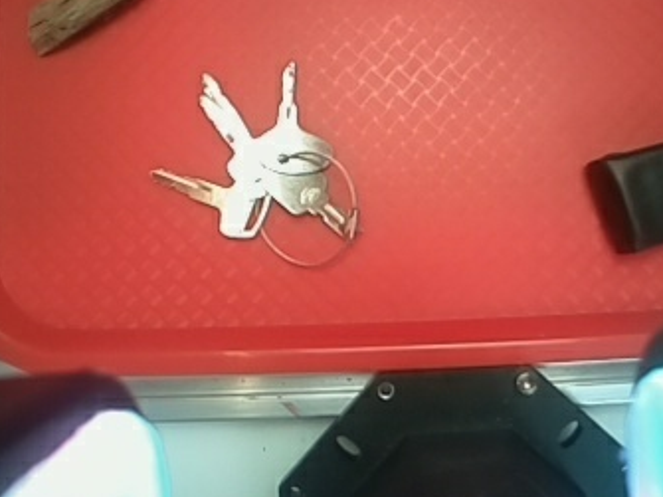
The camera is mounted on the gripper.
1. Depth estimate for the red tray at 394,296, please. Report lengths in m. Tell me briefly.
0.294 m or so.
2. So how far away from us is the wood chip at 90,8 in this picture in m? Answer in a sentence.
The camera is 0.293 m from the wood chip at 90,8.
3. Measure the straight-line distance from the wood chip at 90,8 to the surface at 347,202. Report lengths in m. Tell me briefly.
About 0.145 m.
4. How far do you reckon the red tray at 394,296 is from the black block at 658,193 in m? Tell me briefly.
Roughly 0.121 m in a straight line.
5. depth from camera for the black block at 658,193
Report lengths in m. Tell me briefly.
Somewhere near 0.258 m.
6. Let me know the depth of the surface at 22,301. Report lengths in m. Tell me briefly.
0.311 m, roughly.
